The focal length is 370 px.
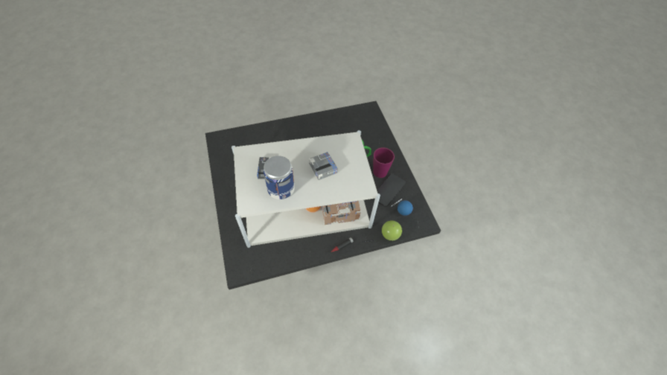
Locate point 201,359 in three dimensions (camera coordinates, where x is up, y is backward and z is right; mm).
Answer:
(-770, -1672, -593)

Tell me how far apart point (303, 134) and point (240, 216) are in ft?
1.954

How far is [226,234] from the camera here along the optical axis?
1.354m

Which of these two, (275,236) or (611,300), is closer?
(275,236)

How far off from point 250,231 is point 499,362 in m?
1.294

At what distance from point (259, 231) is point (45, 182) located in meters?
1.616

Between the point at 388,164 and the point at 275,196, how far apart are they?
0.486 meters

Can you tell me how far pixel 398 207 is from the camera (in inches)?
54.97

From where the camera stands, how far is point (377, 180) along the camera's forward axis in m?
1.507

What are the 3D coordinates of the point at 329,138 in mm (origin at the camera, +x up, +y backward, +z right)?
(176, -1328, -15)

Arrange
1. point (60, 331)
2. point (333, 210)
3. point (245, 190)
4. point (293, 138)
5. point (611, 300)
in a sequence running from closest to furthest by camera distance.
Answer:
1. point (245, 190)
2. point (333, 210)
3. point (293, 138)
4. point (60, 331)
5. point (611, 300)

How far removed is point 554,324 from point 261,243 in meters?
1.489

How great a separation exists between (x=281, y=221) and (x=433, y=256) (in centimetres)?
97.9

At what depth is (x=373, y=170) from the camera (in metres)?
1.519

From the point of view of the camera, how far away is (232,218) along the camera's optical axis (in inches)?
54.71

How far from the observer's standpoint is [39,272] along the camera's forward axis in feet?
6.105

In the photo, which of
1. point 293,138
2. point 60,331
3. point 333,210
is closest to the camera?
point 333,210

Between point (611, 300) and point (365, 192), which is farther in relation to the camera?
point (611, 300)

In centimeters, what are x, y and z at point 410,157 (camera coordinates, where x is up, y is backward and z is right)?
(19.0, -234.5, 48.5)

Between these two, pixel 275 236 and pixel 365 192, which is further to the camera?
pixel 275 236

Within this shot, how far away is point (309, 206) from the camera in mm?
1179

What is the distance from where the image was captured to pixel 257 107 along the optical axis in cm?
253.5

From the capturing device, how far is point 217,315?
5.830ft
